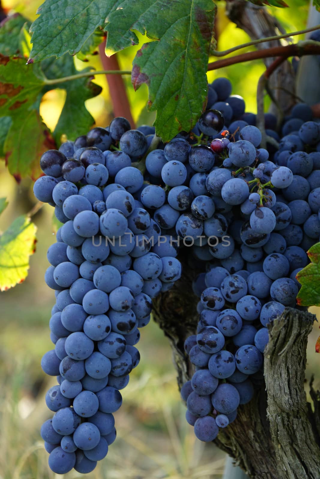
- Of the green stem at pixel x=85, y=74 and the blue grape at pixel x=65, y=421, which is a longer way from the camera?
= green stem
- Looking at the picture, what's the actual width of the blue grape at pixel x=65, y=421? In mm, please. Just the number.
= 14
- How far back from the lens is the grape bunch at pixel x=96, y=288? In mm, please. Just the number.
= 338
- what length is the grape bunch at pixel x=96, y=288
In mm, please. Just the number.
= 189
